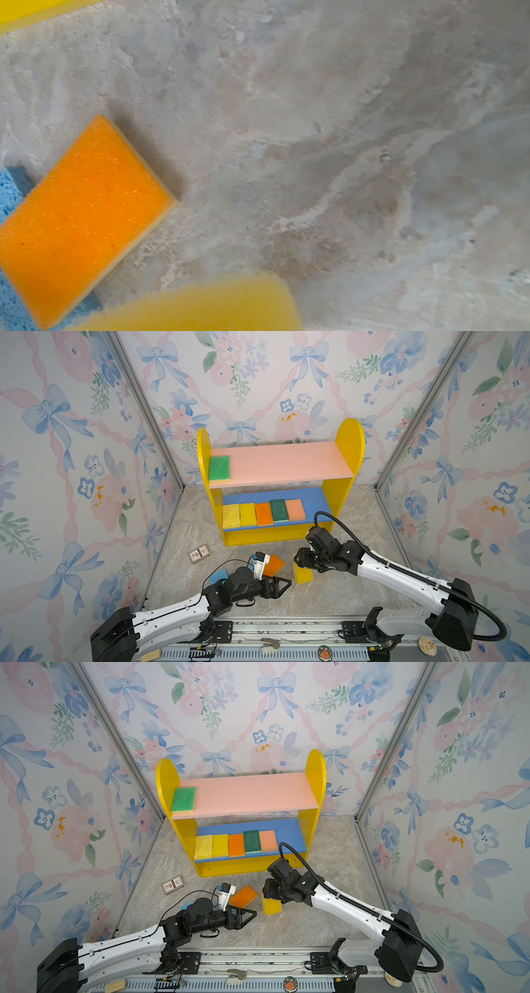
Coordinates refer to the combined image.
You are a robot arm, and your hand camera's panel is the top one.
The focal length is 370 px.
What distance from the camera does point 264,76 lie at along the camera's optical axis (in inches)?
8.51

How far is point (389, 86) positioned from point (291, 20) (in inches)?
2.30

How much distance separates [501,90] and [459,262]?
0.074 metres

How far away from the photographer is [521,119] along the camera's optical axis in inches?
7.81

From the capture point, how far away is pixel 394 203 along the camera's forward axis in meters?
0.205

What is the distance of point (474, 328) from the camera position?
200 mm

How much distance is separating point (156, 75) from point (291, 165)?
97 mm

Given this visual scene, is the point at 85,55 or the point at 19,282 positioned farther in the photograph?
the point at 85,55

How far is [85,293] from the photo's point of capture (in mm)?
209

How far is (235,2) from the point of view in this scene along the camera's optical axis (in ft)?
0.717

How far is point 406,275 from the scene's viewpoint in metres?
0.204

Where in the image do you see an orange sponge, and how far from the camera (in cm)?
[78, 222], 20.5 cm

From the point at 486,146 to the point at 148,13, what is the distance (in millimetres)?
189

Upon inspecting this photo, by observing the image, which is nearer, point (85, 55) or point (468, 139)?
point (468, 139)

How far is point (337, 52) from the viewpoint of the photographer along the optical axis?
21.0 cm

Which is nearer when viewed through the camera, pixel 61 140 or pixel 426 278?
pixel 426 278

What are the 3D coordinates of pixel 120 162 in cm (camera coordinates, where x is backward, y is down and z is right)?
(-20.9, -0.2, -8.7)

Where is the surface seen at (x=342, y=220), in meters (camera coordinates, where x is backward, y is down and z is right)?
(-0.209, 0.028, 0.037)
